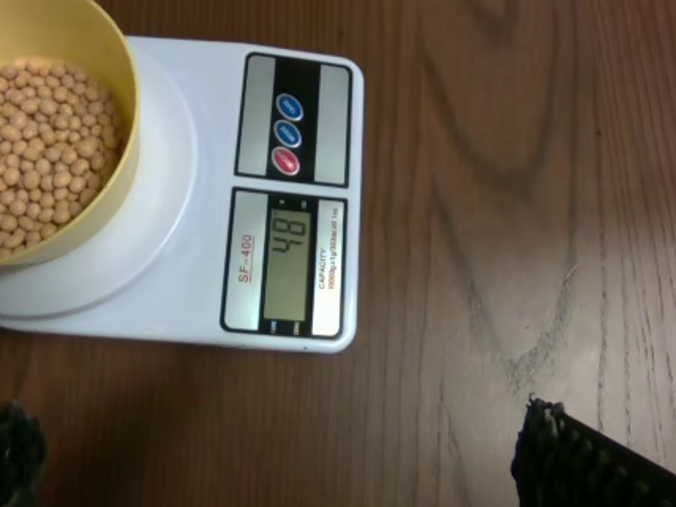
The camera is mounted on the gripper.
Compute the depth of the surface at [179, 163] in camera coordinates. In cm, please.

I'd estimate 23 centimetres.

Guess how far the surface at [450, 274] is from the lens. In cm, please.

The depth is 27 centimetres.

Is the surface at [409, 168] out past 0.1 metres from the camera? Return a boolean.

true

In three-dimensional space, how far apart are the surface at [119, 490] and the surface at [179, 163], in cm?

Roughly 15 centimetres.

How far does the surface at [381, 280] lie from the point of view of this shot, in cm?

About 26 centimetres.

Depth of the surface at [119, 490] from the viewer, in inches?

Looks like 9 inches.

